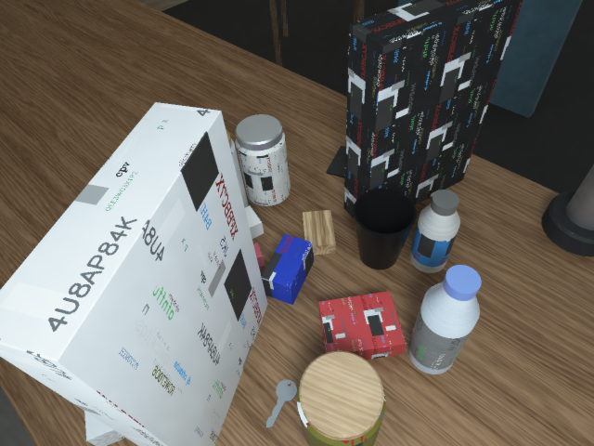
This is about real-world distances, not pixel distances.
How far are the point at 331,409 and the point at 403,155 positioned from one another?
12.55 inches

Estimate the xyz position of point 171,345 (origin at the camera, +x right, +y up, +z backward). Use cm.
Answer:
(-9.3, -9.0, -31.2)

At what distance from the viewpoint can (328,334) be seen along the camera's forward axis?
489 mm

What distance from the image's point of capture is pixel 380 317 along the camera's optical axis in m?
0.498

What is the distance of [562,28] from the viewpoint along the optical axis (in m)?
1.463

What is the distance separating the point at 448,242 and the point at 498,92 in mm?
1519

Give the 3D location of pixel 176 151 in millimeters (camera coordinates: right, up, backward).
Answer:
(-83, 49, -293)

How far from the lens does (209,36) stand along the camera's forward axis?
3.376 ft

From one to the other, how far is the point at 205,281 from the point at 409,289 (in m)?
0.306

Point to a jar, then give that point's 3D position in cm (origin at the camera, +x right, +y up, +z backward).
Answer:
[341, 400], at (3.9, -15.7, -37.3)

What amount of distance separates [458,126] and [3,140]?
2.698 feet

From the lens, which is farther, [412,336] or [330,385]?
[412,336]

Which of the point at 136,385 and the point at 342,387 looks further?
the point at 342,387

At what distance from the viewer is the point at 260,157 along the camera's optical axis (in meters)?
0.579

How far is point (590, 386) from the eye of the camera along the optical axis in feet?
1.524

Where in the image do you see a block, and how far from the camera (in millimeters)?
[319, 231], 598 millimeters

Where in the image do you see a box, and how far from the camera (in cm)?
(420, 93), 47.5 cm

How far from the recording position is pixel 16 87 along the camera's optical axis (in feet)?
3.074

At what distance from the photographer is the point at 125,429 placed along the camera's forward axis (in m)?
0.335

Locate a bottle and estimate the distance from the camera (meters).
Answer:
(445, 321), 0.394 meters

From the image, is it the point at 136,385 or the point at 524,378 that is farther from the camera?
the point at 524,378
